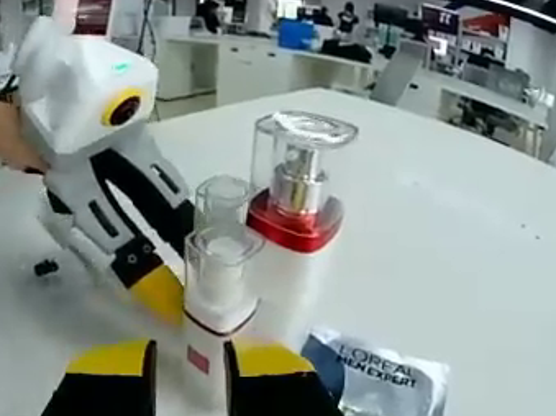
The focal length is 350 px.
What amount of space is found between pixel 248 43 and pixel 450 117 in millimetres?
2360

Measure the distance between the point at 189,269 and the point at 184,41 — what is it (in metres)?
3.437

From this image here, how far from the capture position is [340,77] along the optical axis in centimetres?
282.3

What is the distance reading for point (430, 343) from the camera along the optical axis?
0.254 meters

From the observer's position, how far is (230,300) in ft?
0.470

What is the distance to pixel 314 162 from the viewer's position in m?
0.138

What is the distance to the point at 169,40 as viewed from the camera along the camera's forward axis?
3.102 metres

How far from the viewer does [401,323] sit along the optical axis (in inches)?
10.70

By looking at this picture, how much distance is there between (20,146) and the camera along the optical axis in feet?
0.583

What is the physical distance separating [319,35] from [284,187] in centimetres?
277.3

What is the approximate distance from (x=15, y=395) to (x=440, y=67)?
16.518 feet

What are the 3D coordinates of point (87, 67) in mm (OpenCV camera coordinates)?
(-94, -72, 146)

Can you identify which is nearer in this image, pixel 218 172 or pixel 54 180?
pixel 54 180

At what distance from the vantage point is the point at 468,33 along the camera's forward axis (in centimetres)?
408.7

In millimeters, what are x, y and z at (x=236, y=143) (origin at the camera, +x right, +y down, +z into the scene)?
(-69, -112, 589)

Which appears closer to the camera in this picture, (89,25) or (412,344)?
(412,344)

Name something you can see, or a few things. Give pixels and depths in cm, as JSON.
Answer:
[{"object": "small white bottle", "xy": [218, 302], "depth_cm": 14.1}]

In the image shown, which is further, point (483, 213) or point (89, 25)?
point (89, 25)
